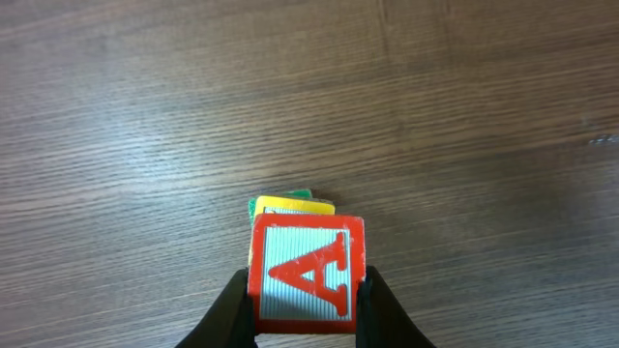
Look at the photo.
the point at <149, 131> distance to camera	0.18 m
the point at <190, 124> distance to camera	0.18 m
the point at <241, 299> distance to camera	0.07 m
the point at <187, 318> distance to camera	0.18 m
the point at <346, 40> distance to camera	0.18 m
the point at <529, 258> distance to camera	0.18 m
